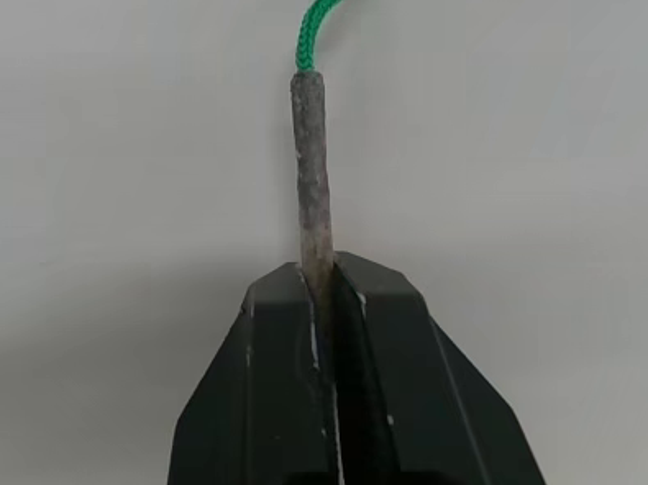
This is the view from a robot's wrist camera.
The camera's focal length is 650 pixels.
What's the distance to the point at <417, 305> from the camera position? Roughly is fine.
0.08 metres.
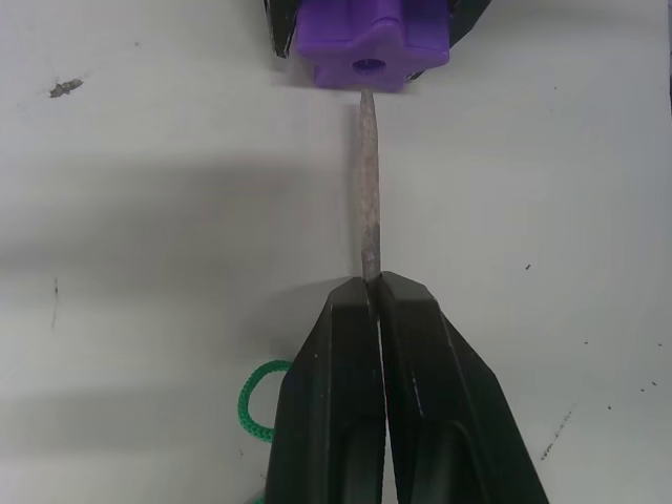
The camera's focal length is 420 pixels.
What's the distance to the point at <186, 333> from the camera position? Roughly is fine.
0.10 metres.
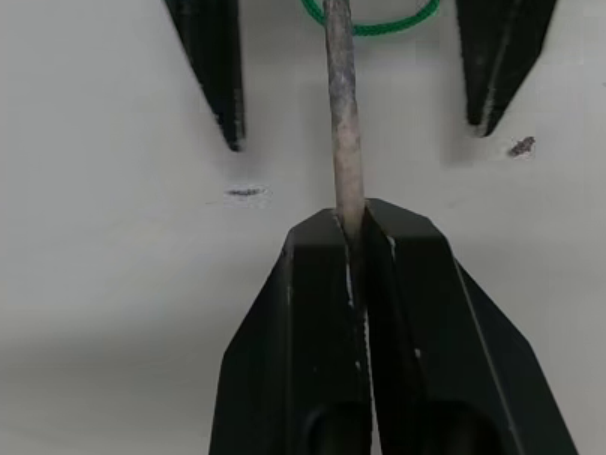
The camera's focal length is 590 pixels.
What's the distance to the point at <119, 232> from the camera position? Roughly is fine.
0.12 metres.
